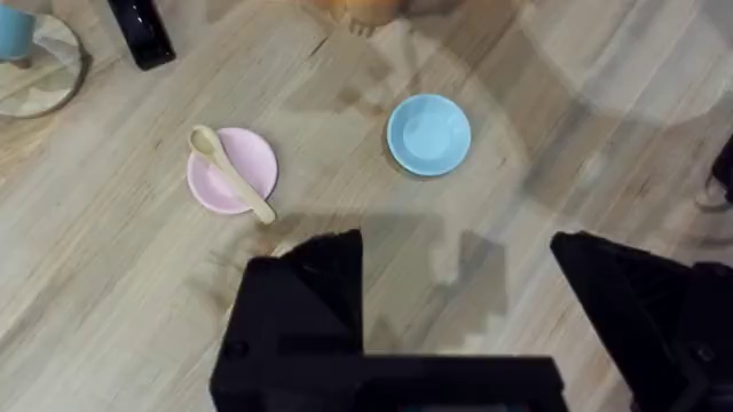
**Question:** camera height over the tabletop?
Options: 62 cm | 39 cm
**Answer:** 39 cm

